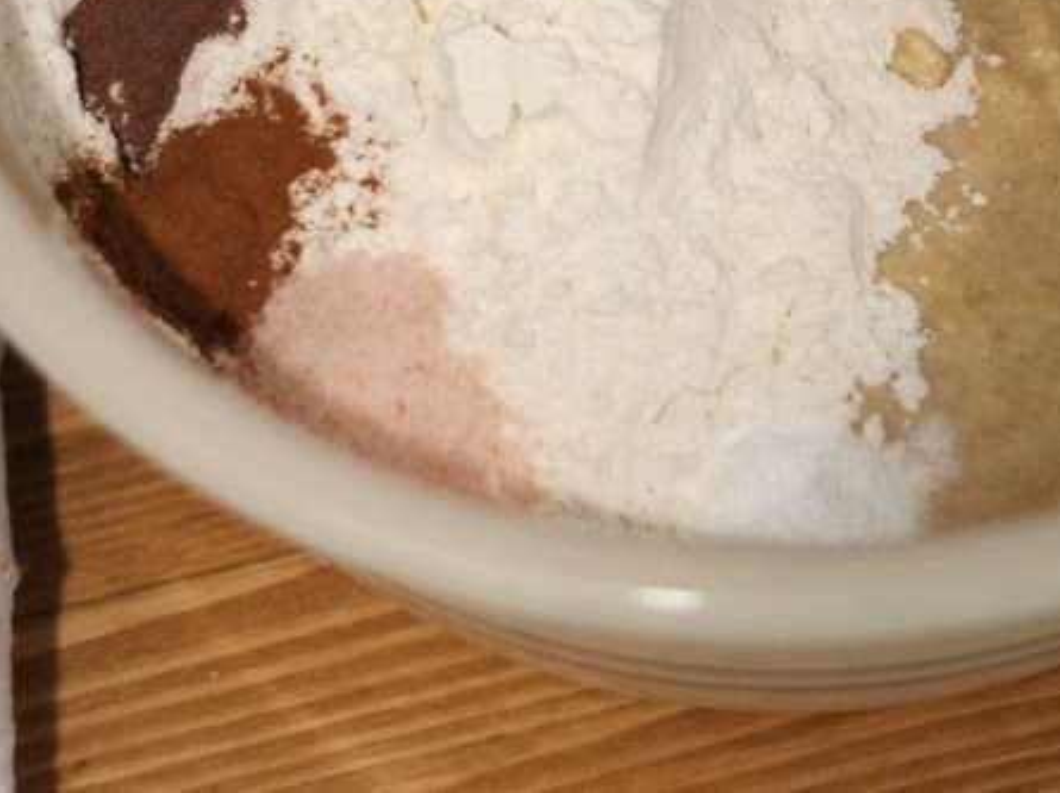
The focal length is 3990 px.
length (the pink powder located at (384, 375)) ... 4.8 centimeters
